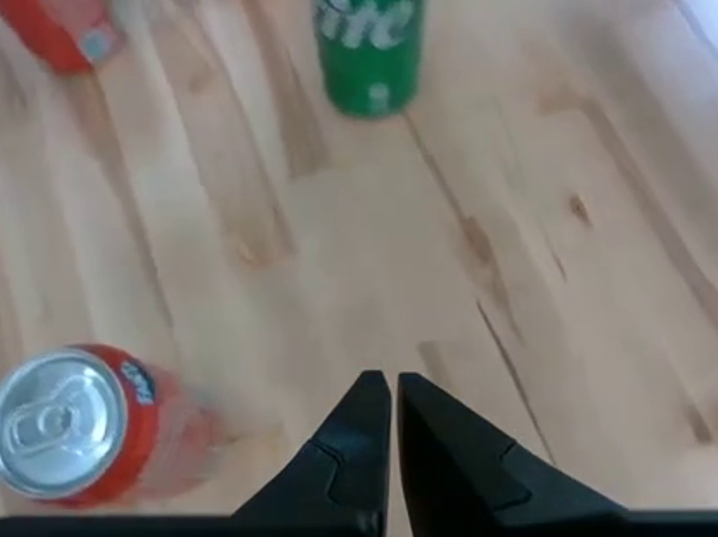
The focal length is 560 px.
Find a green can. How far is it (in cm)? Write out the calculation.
Pixel: (367, 49)
Opposite edges: (321, 59), (419, 59)
Apparent size = 419 − 321 = 98 px
Real size ≈ 5.7 cm
Depth = focal length × real size / apparent size = 560 × 5.7 / 98 = 32.6 cm
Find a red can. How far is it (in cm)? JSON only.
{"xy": [62, 427], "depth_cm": 20.4}
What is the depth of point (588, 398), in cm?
31.5
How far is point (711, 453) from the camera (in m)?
0.30
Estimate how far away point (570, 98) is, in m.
0.37
